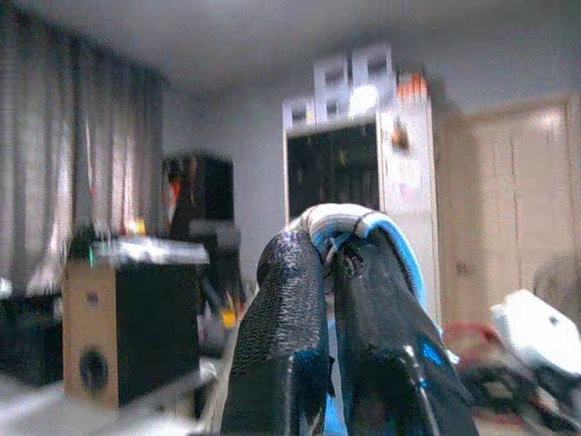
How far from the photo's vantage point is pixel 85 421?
884 mm

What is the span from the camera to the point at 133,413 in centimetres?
88.9

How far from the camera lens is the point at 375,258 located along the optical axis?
80 mm

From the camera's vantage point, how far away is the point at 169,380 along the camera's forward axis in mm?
978

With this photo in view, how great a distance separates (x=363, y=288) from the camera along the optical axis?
0.228 feet

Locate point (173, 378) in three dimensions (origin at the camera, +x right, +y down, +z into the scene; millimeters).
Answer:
(-320, 427, 989)

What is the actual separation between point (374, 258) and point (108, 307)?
0.956 meters

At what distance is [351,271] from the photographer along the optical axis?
0.077 m

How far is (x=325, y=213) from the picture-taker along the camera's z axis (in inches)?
3.56

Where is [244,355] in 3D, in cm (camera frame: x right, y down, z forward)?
(-0.8, 2.3, 6.1)

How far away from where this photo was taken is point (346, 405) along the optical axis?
0.065 m

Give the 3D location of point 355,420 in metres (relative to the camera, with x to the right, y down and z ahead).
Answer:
(0.011, 0.035, 0.064)

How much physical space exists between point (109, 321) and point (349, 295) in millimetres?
962

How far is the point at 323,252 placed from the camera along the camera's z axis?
87mm

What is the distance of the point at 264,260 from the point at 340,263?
0.056 ft
